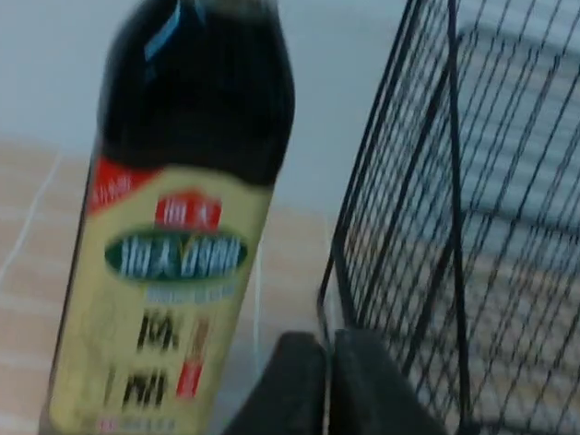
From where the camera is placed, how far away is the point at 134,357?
11.90 inches

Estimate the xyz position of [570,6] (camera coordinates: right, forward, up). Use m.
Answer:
(0.185, 0.542, 0.139)

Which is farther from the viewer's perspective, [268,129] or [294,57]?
[294,57]

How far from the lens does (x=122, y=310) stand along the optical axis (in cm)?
29.0

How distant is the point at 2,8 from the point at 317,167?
0.24m

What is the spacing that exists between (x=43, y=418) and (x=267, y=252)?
0.808 ft

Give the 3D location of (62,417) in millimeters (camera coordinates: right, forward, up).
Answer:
(-84, 315, -74)

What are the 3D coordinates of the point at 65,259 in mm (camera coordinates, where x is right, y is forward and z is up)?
(-130, 487, -24)

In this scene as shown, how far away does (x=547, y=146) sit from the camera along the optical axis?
579 millimetres

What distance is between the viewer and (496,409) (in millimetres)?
471

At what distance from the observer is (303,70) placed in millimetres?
564

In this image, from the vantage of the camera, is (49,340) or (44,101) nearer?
(49,340)

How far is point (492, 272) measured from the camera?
59.3 cm

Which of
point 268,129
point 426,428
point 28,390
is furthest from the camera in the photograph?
point 28,390

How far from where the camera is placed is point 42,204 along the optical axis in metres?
0.53

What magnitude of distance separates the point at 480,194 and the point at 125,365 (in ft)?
1.18

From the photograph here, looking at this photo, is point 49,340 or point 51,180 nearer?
point 49,340

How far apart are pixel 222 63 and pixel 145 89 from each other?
0.02m

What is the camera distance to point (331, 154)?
1.967 ft

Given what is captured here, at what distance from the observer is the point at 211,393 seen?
32.6 centimetres

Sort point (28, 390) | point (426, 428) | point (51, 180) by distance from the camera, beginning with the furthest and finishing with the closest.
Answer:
point (51, 180)
point (28, 390)
point (426, 428)

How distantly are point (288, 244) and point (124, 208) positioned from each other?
0.31 m

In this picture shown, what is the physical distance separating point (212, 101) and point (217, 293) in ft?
0.25
